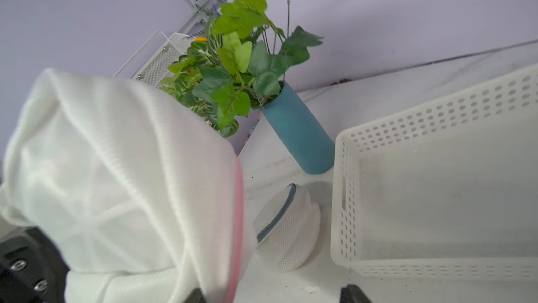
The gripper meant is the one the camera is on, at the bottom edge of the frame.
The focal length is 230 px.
How far should the fingers shift up or down, in the wrist frame, to be in line with the bag located at column 120, row 198 (meters)?
Answer:
0.032 up
Report the depth value at the blue zipper located at column 279, row 216. I need it in meters. Leave out the unit.
Answer:
0.422
fingertips to the bag located at column 120, row 198, forward component along the gripper's axis only (meters)? Leave out the unit.
Answer:
0.021
Could you tell me how far to the left or right the bag located at column 120, row 198 is from the fingers (meters)?
Answer:
0.068 left
So is the blue zipper located at column 279, row 216 left of the fingers, or right of them?
Answer:
right
